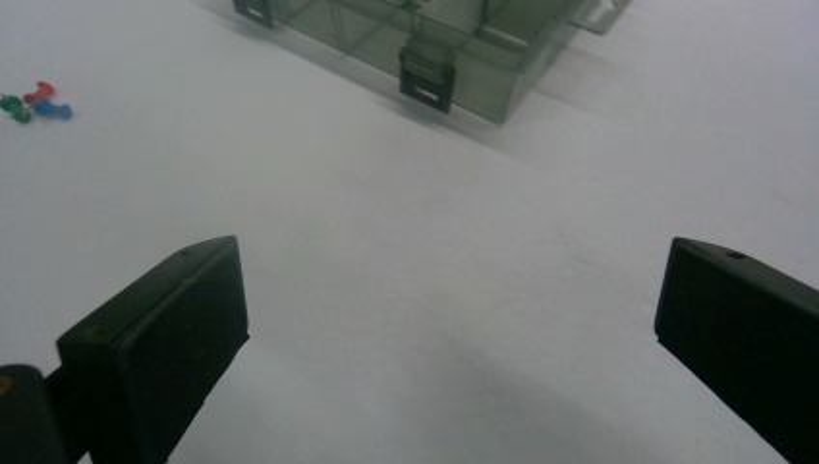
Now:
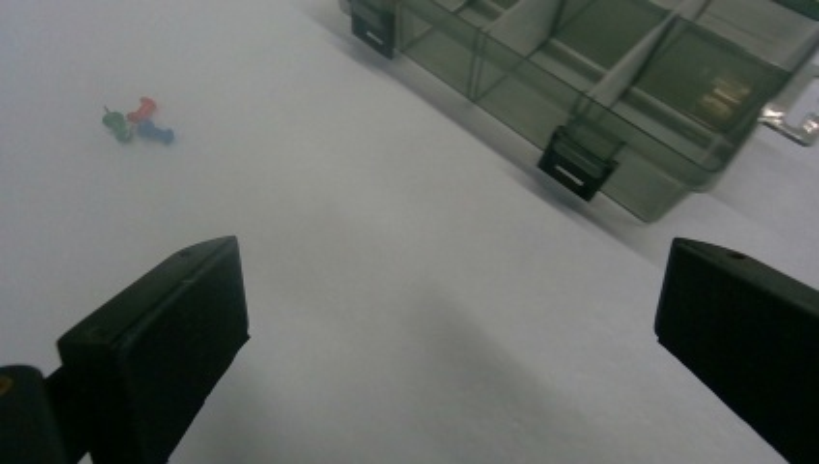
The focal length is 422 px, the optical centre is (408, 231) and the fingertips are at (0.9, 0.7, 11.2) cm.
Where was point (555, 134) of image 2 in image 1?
[401, 55]
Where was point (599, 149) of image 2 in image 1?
[434, 56]
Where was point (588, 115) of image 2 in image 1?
[423, 30]
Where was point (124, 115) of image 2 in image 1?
[20, 97]
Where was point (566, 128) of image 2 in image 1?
[408, 46]
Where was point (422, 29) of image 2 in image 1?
[299, 3]
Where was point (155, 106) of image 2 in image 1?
[53, 89]
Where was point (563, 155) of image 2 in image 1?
[414, 73]
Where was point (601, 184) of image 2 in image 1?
[451, 94]
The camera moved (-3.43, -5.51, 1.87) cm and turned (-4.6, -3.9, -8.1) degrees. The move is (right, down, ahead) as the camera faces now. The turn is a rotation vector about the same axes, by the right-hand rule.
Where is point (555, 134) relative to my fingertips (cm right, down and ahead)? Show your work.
Match in image 1: (401, 55)
Lens distortion: small
With the camera's turn undone = (401, 55) rotated by (4.6, 3.9, 8.1) degrees = (458, 16)
Parallax in y = 16 - 134 = -118 px
Pixels from centre = 16 - 231 = -215 px
Depth = (focal length * move down - pixels from centre * move ahead) / parallax = (422 * (-5.51) - (-215) * 1.87) / (-118) = (-2325.22 - (-402.05)) / (-118) = -1923.17 / (-118) = 16.3 cm
Right of the camera = (x - centre x) * depth / focal length = (555 - 408) * 16.3 / 422 = 5.7 cm
Down from the camera = (y - centre y) * depth / focal length = (134 - 231) * 16.3 / 422 = -3.7 cm
From the fingertips = (right, down, depth) - fingertips = (5.7, -3.7, 16.3) - (0.9, 0.7, 11.2) = (4.8, -4.4, 5.1) cm
Would closing now pinch that exact spot? no
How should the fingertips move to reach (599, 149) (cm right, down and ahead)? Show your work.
Match in image 1: (434, 56)
Lens distortion: small
With the camera's turn undone = (434, 56) rotated by (4.6, 3.9, 8.1) degrees = (493, 21)
Parallax in y = 21 - 149 = -128 px
Pixels from centre = 21 - 231 = -210 px
Depth = (focal length * move down - pixels from centre * move ahead) / parallax = (422 * (-5.51) - (-210) * 1.87) / (-128) = (-2325.22 - (-392.7)) / (-128) = -1932.52 / (-128) = 15.1 cm
Right of the camera = (x - centre x) * depth / focal length = (599 - 408) * 15.1 / 422 = 6.8 cm
Down from the camera = (y - centre y) * depth / focal length = (149 - 231) * 15.1 / 422 = -2.9 cm
From the fingertips = (right, down, depth) - fingertips = (6.8, -2.9, 15.1) - (0.9, 0.7, 11.2) = (5.9, -3.6, 3.9) cm
Would closing now pinch that exact spot? no
